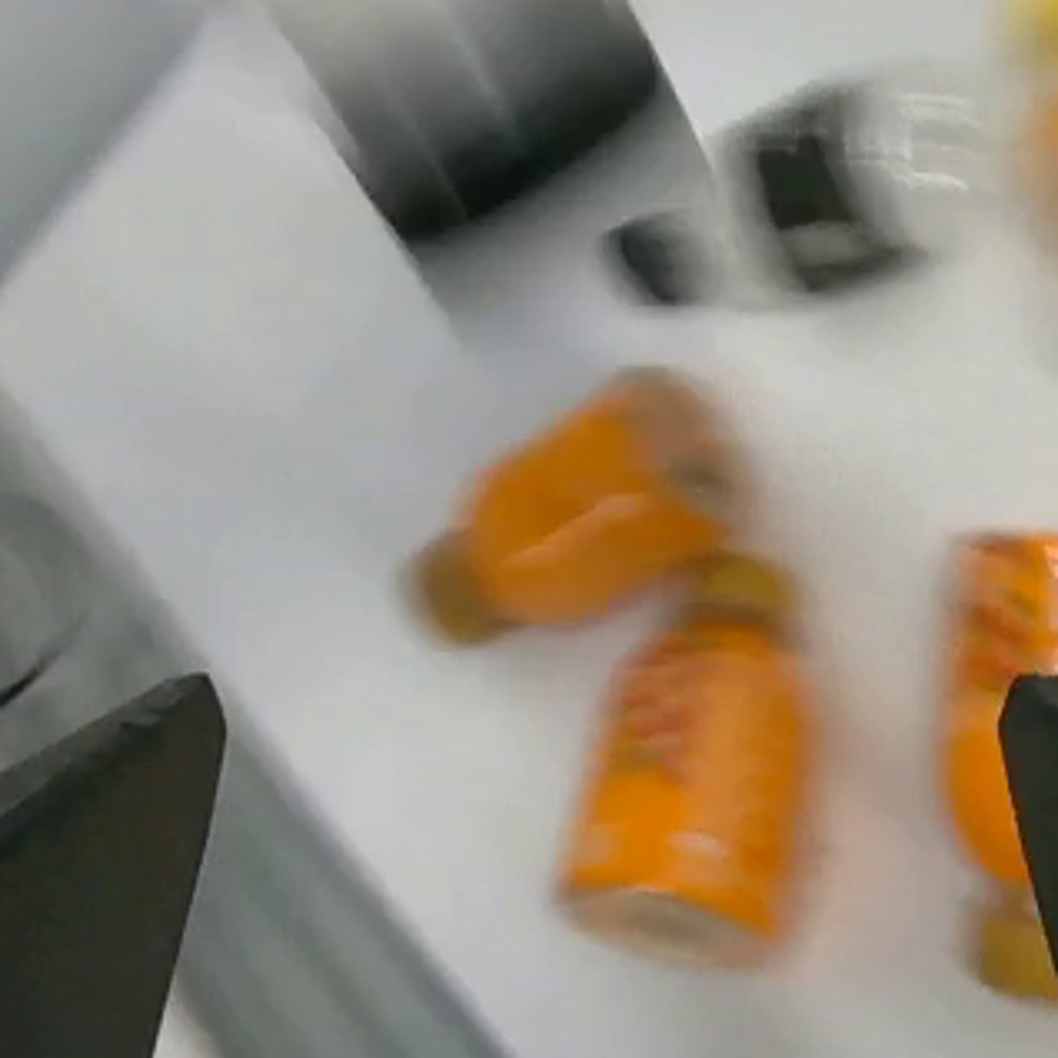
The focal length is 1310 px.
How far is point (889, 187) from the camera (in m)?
0.430
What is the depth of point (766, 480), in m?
0.453
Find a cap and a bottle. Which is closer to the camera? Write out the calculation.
Cap: pixel (450, 600), depth ≈ 44.8 cm
Bottle: pixel (687, 843), depth ≈ 34.0 cm
Comparison: 34.0 < 44.8
Answer: bottle
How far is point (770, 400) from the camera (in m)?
0.465
